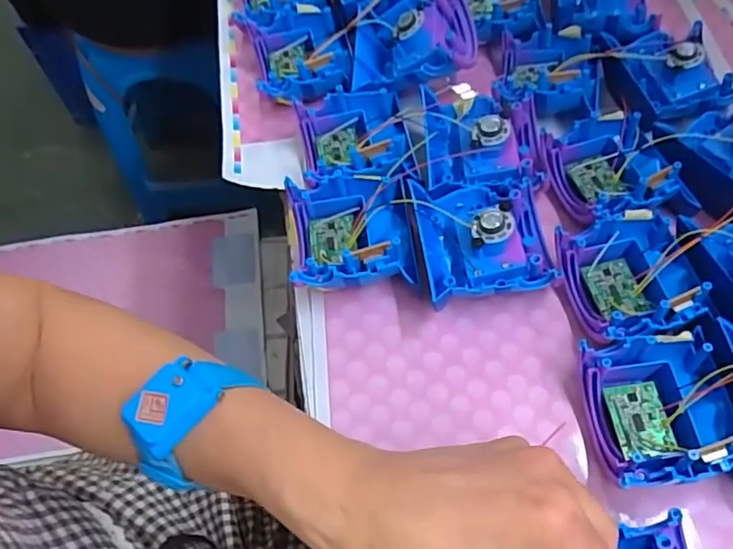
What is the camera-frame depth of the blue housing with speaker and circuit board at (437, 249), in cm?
38.0
